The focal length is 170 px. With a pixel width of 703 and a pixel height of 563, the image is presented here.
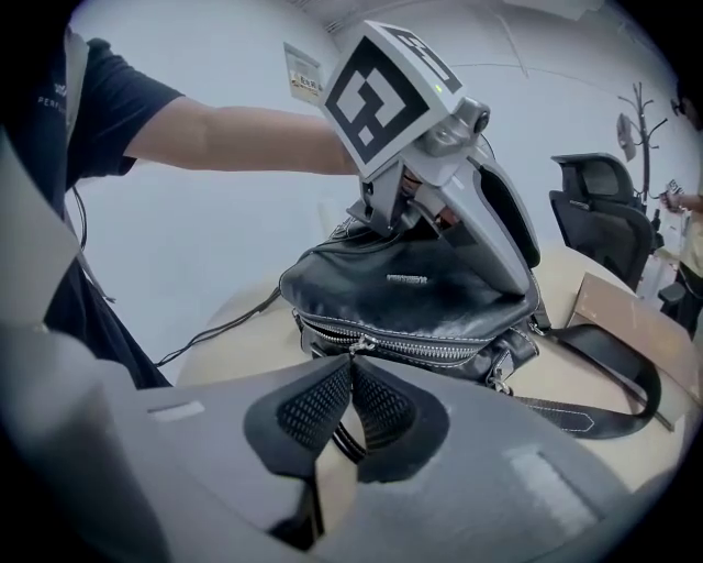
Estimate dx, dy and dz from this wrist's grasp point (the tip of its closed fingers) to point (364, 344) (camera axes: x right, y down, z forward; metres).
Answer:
(0.016, 0.001, 0.018)

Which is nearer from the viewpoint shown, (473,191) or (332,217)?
(473,191)

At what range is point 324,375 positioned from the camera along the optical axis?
3.26 inches

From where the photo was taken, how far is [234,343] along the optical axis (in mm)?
230

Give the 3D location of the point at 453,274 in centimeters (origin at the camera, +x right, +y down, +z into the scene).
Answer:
(8.9, -0.1, 13.4)

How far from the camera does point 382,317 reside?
119 millimetres

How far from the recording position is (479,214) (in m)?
0.084

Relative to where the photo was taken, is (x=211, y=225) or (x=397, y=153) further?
(x=211, y=225)

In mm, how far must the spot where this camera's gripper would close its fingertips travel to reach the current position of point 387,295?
60

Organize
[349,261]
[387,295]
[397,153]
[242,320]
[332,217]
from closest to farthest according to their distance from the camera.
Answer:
[397,153]
[387,295]
[349,261]
[242,320]
[332,217]

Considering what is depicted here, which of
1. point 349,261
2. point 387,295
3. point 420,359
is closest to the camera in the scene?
point 420,359

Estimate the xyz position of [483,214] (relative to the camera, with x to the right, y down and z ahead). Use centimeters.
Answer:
(8.3, -3.8, 8.5)

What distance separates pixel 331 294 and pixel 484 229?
4.84 inches

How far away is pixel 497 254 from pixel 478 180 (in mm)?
52

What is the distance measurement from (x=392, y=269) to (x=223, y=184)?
0.859m

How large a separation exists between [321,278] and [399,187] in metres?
0.105

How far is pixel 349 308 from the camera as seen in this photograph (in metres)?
0.128

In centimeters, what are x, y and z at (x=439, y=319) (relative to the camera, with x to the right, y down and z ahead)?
(6.2, 3.1, 10.6)

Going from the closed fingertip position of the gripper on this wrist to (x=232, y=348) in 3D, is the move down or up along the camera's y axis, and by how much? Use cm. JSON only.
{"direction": "down", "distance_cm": 6.4}

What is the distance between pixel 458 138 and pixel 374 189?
6.3 centimetres

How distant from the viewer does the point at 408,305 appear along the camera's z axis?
0.407 feet

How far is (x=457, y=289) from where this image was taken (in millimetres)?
122

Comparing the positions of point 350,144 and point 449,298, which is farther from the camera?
point 449,298

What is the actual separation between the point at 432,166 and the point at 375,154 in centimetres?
3.3

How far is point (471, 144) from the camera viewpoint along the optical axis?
3.22 inches

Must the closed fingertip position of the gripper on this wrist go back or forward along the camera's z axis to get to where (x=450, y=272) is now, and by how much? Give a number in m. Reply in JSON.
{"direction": "forward", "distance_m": 0.030}

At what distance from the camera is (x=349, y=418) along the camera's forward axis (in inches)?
4.89
